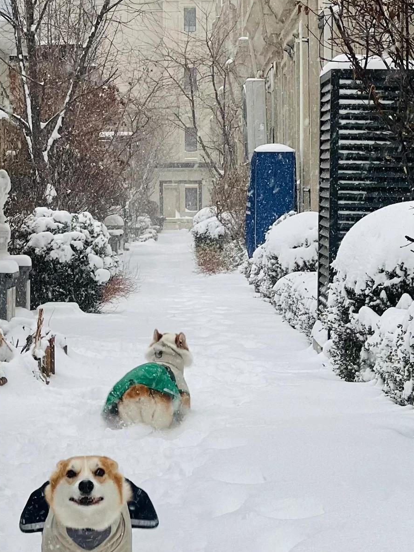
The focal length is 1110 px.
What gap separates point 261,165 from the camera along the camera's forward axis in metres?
20.6

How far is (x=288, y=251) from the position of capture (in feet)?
48.0

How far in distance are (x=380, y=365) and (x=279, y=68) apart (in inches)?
794

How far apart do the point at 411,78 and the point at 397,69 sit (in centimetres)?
152

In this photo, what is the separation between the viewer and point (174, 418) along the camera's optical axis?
6773 millimetres

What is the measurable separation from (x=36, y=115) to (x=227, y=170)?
40.6 feet

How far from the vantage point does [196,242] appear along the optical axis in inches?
1044

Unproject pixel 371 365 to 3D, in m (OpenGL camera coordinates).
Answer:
(1.19, -0.65, -8.15)

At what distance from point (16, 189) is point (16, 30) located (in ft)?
7.69

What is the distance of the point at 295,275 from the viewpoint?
1296cm

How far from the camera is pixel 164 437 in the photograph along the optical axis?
6496 millimetres

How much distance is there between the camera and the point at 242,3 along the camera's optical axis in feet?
109

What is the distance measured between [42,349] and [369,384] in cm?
264

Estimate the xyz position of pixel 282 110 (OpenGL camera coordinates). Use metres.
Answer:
(1.71, 3.76, -25.63)

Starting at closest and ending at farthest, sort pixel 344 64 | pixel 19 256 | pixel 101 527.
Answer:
pixel 101 527
pixel 344 64
pixel 19 256

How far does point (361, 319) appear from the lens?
26.1 feet

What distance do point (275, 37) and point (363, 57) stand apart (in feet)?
53.2

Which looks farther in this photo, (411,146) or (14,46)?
(14,46)

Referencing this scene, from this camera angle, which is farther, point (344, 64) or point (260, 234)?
point (260, 234)

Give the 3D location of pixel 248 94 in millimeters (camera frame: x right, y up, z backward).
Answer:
(1006, 4462, -27650)

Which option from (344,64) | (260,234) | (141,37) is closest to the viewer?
(344,64)

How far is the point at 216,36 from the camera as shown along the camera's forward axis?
1382 inches

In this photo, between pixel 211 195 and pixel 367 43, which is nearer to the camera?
pixel 367 43
